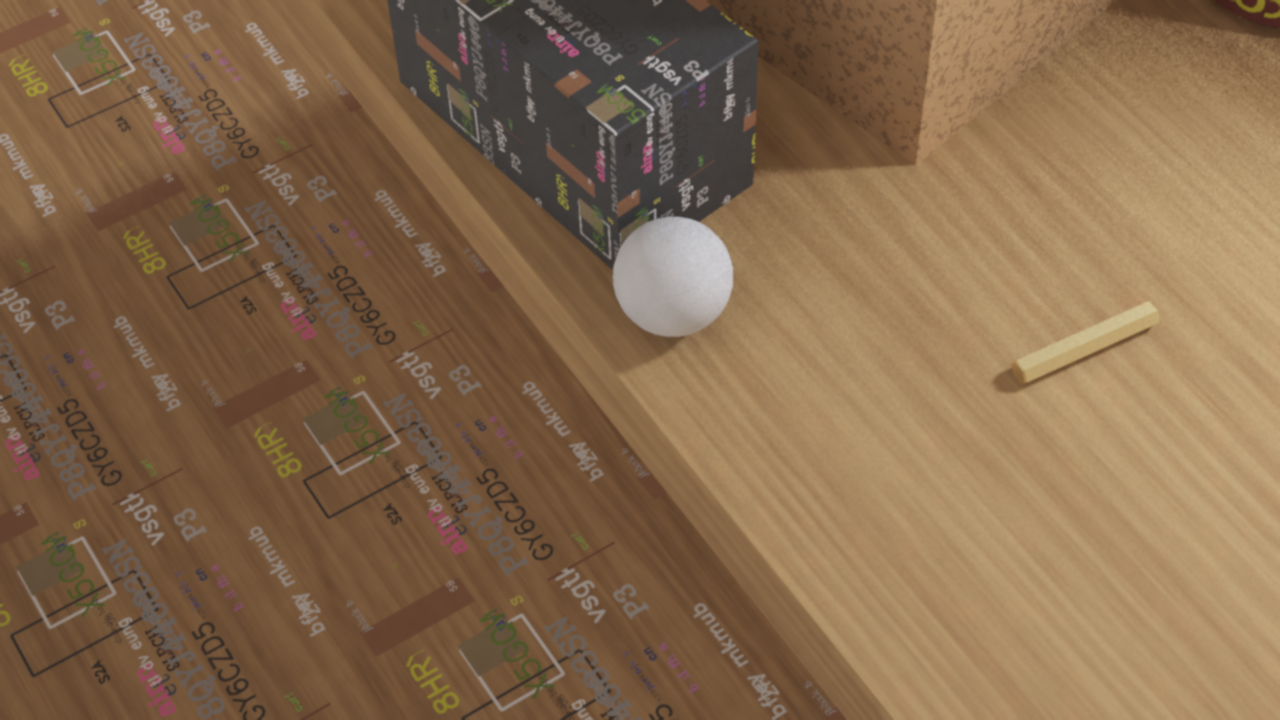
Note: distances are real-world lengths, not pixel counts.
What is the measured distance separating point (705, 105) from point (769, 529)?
0.14m

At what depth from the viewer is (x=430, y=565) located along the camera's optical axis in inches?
61.09

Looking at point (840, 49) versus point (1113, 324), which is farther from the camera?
point (840, 49)

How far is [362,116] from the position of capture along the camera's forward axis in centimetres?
181.8

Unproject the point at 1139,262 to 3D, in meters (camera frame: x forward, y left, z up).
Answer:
(0.728, -0.172, 0.034)

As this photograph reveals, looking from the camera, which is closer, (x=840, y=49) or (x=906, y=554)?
(x=906, y=554)

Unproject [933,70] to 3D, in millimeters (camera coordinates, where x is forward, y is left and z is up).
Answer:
(720, -100, 99)

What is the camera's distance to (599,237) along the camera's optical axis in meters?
0.72

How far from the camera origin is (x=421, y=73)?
2.505 feet

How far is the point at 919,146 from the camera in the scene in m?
0.75

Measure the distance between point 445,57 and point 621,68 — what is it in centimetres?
8.2

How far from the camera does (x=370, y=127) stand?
181.0 cm

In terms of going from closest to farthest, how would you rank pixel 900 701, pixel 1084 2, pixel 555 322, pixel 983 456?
1. pixel 900 701
2. pixel 983 456
3. pixel 555 322
4. pixel 1084 2

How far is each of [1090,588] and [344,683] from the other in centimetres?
92.6

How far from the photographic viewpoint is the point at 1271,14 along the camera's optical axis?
78.1cm

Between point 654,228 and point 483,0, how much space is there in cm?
9.7

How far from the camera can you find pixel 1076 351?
0.70 m

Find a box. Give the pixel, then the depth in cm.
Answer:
[592, 102], 67.7 cm
